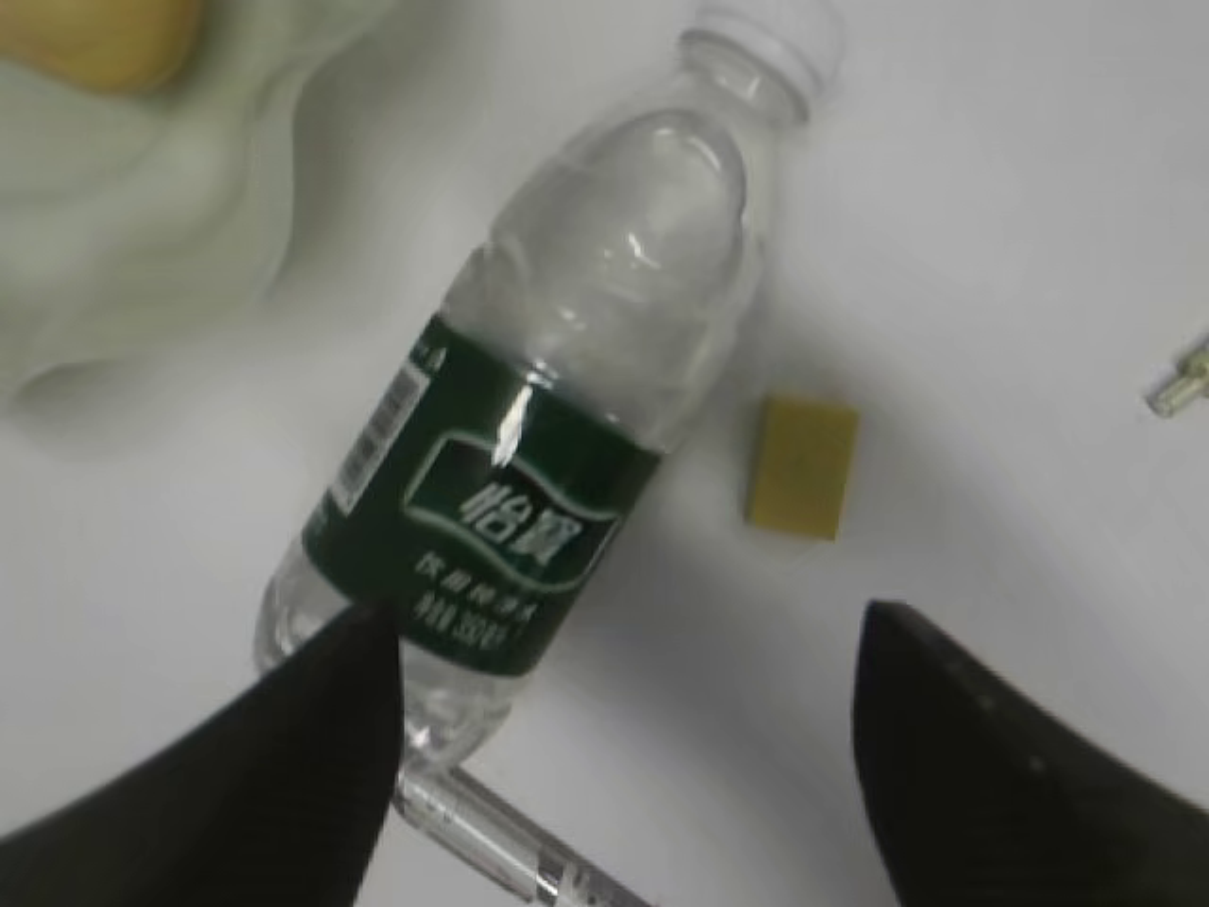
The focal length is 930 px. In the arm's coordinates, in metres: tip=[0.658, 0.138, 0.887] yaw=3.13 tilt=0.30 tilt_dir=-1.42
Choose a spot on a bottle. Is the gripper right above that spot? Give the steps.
Bottle: pixel (550, 397)
Going straight down, the gripper lands at: (637, 514)
Offset right in the picture ~ -0.015 m
Offset up in the picture ~ 0.032 m
Picture right, in the arm's axes = (cos(yaw), sin(yaw)) = (cos(3.13), sin(3.13)) = (-1.000, 0.012)
Picture up, in the arm's axes = (-sin(yaw), cos(yaw)) = (-0.012, -1.000)
Move = offset right * picture right + offset up * picture up = -0.015 * (-1.000, 0.012) + 0.032 * (-0.012, -1.000) = (0.015, -0.032) m
Target = tip + move = (0.658, 0.138) + (0.015, -0.032) = (0.673, 0.106) m
Length of the move = sqrt(0.015**2 + (-0.032)**2) = 0.035 m
Lined up (within 0.02 m)? 0.035 >= 0.02, so no
